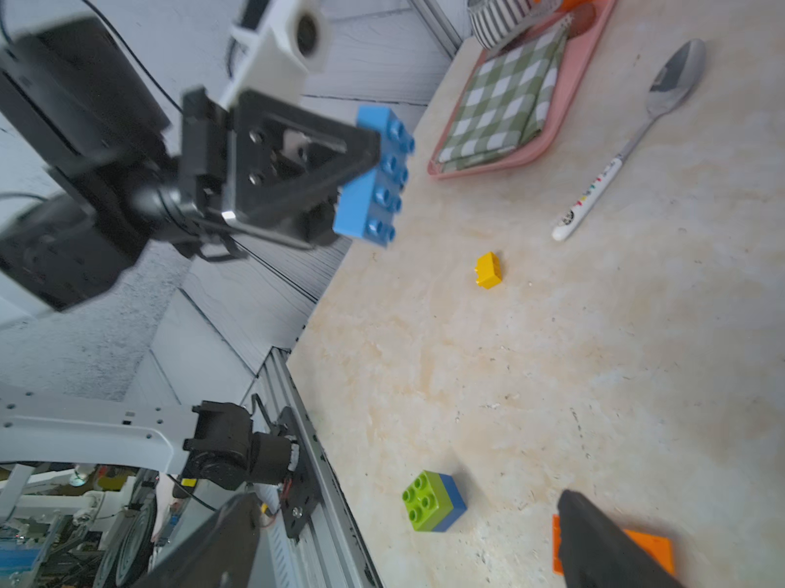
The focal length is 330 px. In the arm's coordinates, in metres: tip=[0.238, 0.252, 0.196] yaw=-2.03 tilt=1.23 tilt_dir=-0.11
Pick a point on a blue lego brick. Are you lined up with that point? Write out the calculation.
Blue lego brick: pixel (371, 201)
Going straight down, the gripper lands at: (618, 536)
Offset right in the picture: about -0.019 m
Offset up in the picture: about 0.135 m
Picture right, in the arm's axes = (cos(yaw), sin(yaw)) = (cos(-2.03), sin(-2.03)) = (-0.443, -0.896)
Picture up, in the arm's axes = (-sin(yaw), cos(yaw)) = (0.896, -0.443)
Move = offset right * picture right + offset up * picture up = -0.019 * (-0.443, -0.896) + 0.135 * (0.896, -0.443) = (0.129, -0.043) m
New position = tip + move = (0.238, 0.252) + (0.129, -0.043) = (0.367, 0.209) m
Length of the move = sqrt(0.129^2 + (-0.043)^2) = 0.136 m
Lined up (within 0.02 m)? 0.136 >= 0.02, so no
